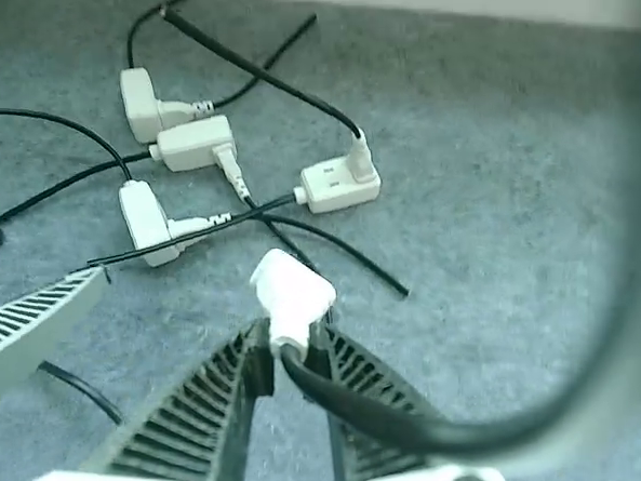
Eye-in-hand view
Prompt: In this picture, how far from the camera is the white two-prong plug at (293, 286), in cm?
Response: 13.5 cm

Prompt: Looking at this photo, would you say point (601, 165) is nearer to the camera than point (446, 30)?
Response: yes

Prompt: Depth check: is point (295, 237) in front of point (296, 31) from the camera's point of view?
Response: yes

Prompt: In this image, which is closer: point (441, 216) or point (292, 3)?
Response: point (441, 216)

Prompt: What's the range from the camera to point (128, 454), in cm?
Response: 8.3 cm

